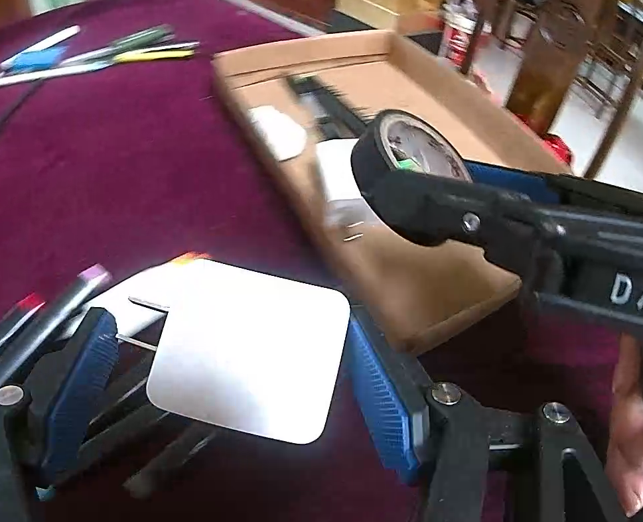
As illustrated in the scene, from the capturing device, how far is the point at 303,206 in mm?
259

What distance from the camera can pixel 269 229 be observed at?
26.5cm

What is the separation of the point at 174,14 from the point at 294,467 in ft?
1.887

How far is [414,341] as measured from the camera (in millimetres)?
198

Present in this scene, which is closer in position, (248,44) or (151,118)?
(151,118)

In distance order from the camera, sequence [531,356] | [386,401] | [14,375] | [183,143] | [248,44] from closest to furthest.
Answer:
[386,401], [14,375], [531,356], [183,143], [248,44]

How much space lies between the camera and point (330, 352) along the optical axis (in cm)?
11.0

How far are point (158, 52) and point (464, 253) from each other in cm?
37.7

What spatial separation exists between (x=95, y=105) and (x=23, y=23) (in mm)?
312

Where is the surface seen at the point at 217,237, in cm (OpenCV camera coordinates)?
(-6.6, -1.5, 25.5)

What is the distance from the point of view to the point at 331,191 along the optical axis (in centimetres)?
25.4

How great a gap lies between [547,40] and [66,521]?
3.163 ft

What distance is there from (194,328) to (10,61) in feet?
1.594

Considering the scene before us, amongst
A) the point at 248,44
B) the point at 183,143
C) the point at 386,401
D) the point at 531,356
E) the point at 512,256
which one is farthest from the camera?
the point at 248,44

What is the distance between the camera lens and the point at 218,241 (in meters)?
0.253

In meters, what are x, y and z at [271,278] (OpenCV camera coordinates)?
(-0.014, 0.005, 0.113)

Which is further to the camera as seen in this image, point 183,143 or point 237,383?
point 183,143

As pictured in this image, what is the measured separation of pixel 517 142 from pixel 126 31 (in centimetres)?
48.8

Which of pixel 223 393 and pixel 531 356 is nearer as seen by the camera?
pixel 223 393

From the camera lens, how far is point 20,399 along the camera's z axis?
0.206ft

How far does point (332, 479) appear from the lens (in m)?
0.179

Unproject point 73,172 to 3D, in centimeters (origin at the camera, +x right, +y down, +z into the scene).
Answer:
(-18.9, -6.6, 26.8)

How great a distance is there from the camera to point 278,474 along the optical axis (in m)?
0.176
